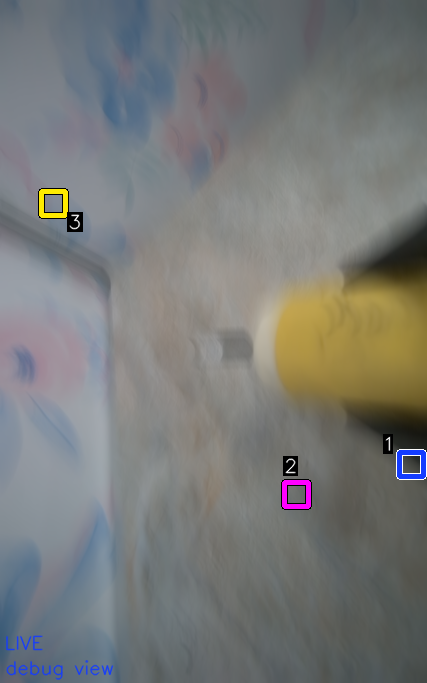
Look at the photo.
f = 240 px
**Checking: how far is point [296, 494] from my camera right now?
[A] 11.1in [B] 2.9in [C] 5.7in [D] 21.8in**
C

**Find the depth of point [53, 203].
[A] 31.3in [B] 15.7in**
B

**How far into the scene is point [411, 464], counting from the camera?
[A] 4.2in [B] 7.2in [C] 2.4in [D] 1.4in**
C

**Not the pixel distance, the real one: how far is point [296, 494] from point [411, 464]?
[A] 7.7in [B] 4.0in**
B

